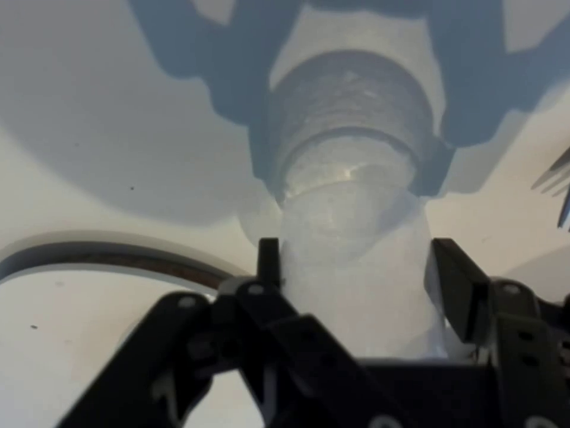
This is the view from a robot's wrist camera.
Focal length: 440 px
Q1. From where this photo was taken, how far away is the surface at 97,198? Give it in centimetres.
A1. 19.6cm.

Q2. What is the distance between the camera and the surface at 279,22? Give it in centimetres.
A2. 13.0cm.

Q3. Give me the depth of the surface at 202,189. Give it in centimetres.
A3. 18.6cm.

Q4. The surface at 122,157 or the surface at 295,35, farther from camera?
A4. The surface at 122,157.

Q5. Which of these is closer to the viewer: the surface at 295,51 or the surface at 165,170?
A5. The surface at 295,51.

